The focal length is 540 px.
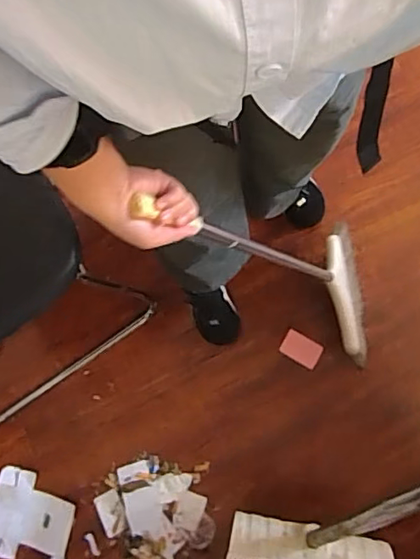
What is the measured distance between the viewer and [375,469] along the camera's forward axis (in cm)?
113.2

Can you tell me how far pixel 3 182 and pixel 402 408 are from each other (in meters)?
0.895

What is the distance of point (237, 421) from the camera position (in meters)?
1.193

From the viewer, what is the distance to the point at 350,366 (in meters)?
1.178

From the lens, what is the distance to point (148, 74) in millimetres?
260

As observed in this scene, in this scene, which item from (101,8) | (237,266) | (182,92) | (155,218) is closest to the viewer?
(101,8)

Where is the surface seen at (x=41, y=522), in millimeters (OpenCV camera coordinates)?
(-355, 505, 1214)

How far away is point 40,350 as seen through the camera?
4.281 feet

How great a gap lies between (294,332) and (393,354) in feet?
0.697

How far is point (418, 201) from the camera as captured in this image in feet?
3.841

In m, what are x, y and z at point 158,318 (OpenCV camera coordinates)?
(-0.115, 0.084, 1.232)

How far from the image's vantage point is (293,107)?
47.7cm

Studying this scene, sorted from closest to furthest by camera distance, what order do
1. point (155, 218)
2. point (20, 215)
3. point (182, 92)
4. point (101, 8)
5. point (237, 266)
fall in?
point (101, 8) → point (182, 92) → point (155, 218) → point (20, 215) → point (237, 266)

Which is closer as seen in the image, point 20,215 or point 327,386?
point 20,215

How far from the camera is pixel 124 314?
125.1 centimetres

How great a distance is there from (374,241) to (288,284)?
0.704 feet

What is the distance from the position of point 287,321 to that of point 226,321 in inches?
5.43

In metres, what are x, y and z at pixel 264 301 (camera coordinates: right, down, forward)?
(0.121, 0.046, 1.212)

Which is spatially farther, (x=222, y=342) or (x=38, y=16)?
(x=222, y=342)

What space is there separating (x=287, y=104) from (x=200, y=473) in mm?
910

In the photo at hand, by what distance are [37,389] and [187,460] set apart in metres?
0.377

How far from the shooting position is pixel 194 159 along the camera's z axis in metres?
0.686

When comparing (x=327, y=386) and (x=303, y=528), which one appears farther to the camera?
(x=327, y=386)
